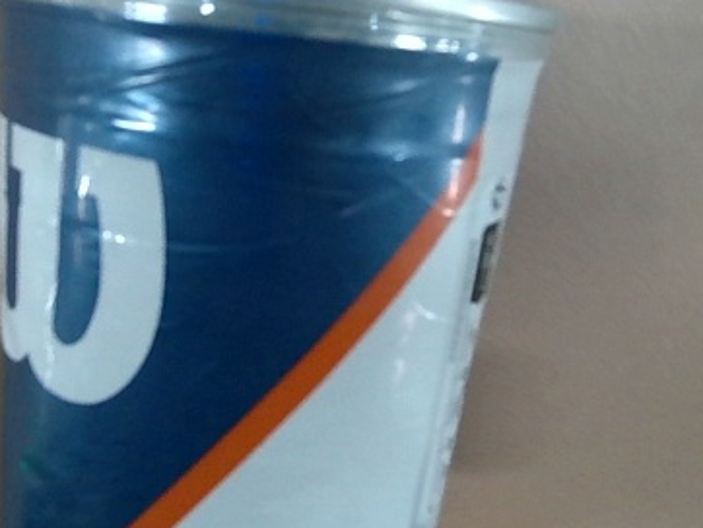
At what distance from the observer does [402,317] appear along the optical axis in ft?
0.324

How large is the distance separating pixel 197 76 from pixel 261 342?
0.032 meters

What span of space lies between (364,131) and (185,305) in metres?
0.029

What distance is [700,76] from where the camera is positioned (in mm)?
160

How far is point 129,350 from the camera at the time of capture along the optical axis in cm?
9.0

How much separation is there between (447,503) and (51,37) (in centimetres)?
15.1

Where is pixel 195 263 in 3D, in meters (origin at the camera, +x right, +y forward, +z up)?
(-0.018, 0.087, 0.000)

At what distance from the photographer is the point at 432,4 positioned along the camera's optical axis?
95 millimetres

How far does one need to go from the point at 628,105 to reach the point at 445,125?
3.30 inches

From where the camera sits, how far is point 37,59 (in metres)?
0.087

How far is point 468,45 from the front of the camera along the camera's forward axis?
0.095m

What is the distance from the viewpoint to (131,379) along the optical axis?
3.59 inches

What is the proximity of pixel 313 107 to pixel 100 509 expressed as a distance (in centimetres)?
5.7

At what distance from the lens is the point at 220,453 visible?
0.093 m

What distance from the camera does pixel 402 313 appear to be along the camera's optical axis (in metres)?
0.099

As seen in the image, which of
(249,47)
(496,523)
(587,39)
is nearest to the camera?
(249,47)

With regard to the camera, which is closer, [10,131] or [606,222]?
[10,131]

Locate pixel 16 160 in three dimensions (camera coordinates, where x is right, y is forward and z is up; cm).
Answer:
(-4.4, 9.3, 1.4)

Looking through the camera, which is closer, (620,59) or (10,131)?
(10,131)

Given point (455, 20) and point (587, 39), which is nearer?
point (455, 20)

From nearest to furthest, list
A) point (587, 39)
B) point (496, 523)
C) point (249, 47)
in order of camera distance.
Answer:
point (249, 47) → point (587, 39) → point (496, 523)

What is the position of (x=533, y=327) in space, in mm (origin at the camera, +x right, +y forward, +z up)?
(41, 178, -14)

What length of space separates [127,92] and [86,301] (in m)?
0.027
